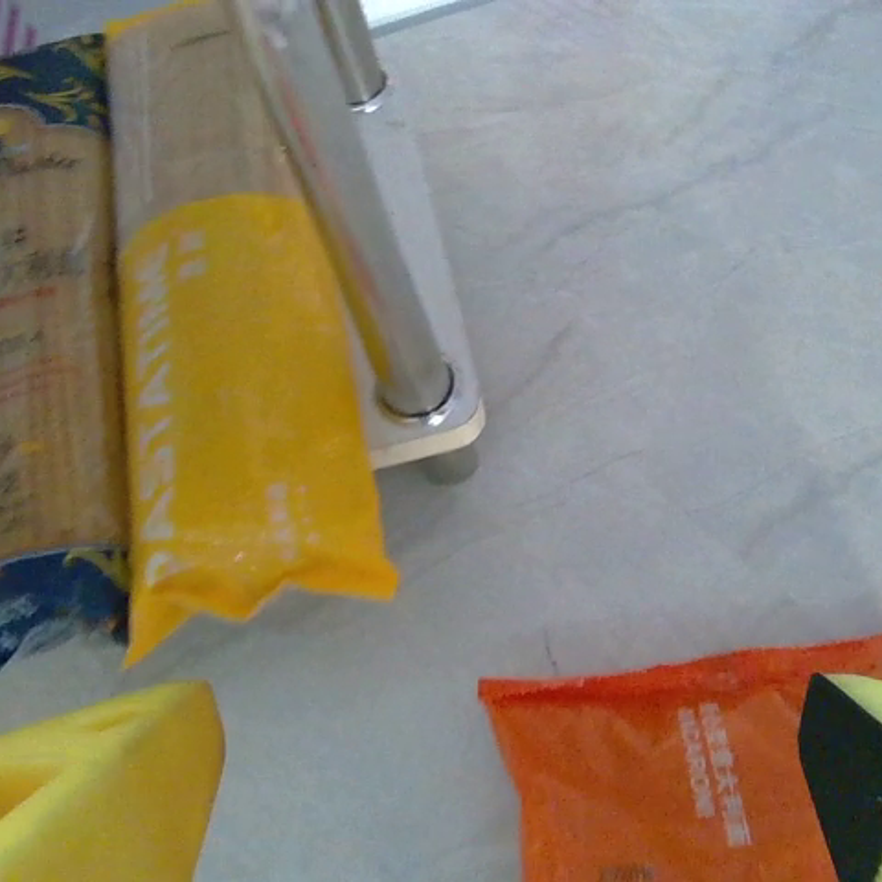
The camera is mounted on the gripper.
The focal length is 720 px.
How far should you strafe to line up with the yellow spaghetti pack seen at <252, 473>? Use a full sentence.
The off-center distance of the yellow spaghetti pack seen at <252, 473> from the gripper centerline is 72 millimeters left.
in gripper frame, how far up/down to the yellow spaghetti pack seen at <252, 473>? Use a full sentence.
The gripper's vertical error to the yellow spaghetti pack seen at <252, 473>, expressed in its own frame, is 25 millimeters down.
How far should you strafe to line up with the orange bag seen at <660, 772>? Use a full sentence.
The off-center distance of the orange bag from the gripper centerline is 46 millimeters right.
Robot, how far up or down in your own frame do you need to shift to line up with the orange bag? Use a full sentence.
Viewed through the wrist-mounted camera, the orange bag is displaced vertically from the gripper's boresight by 109 millimeters down.
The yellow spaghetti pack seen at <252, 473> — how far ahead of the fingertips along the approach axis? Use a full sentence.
Only counting the approach direction, the yellow spaghetti pack seen at <252, 473> is forward of the fingertip plane by 111 millimeters.
